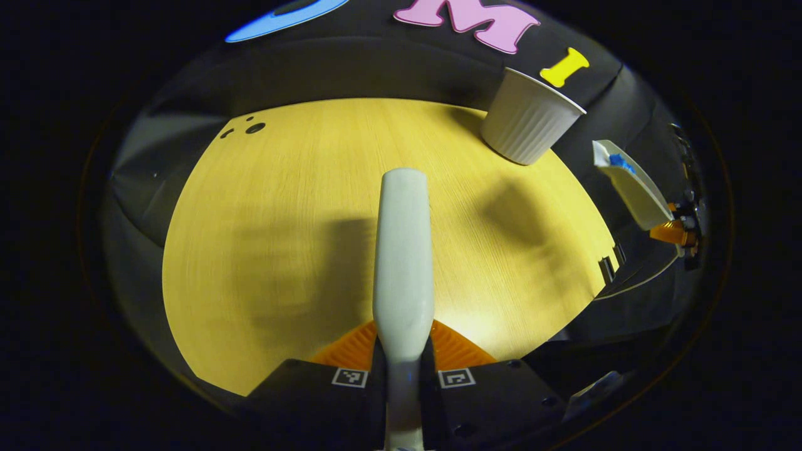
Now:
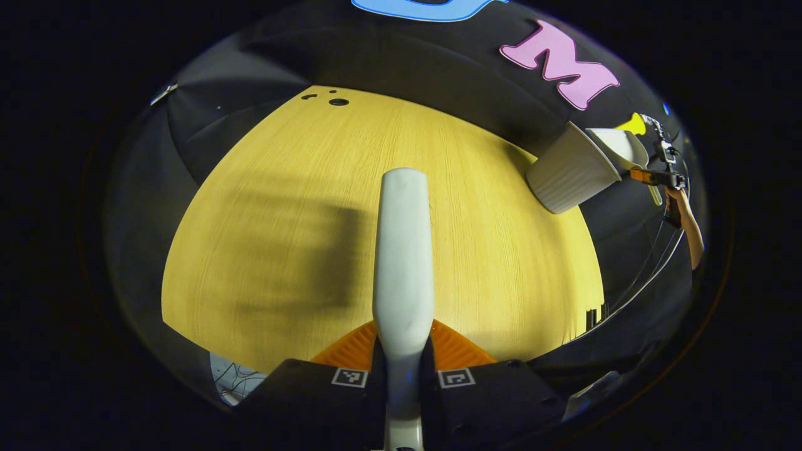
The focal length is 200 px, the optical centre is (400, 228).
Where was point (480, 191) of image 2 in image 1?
[425, 169]
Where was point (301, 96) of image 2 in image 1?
[220, 136]
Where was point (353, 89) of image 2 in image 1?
[268, 108]
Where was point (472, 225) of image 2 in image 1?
hidden
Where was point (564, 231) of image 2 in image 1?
[544, 180]
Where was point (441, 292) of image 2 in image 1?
hidden
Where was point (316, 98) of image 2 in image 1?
[233, 132]
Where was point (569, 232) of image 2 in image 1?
[550, 180]
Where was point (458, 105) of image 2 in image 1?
[378, 85]
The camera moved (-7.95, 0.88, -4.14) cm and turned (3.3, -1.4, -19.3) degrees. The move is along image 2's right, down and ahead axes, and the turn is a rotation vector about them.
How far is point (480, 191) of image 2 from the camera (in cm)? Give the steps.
Match in image 1: (425, 169)
Lens distortion: too large to triangulate
Estimated depth ≈ 39.0 cm
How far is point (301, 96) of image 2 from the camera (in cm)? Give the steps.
Match in image 1: (220, 136)
Lens distortion: too large to triangulate
Estimated depth ≈ 39.1 cm
